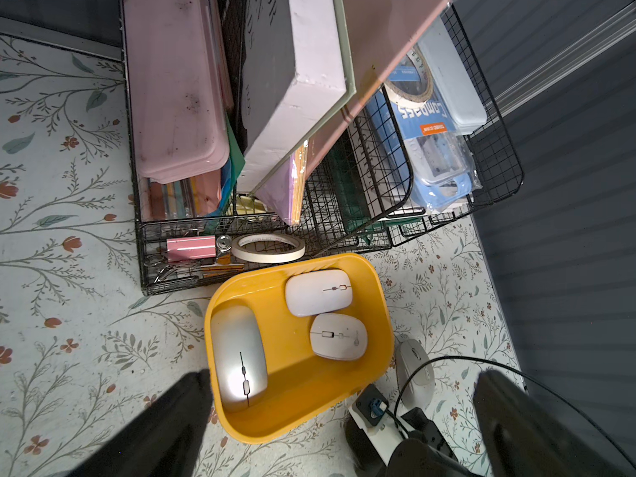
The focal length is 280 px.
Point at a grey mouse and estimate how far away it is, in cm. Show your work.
Position in the image: (240, 360)
Opposite edges: (214, 362), (264, 354)
Apparent size = √((264 - 214)² + (362 - 354)²) = 51 px
Real size ≈ 5.5 cm
Depth = focal length × real size / apparent size = 280 × 5.5 / 51 = 30.2 cm
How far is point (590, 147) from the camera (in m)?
0.575
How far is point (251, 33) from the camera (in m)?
0.243
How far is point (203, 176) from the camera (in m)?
0.329
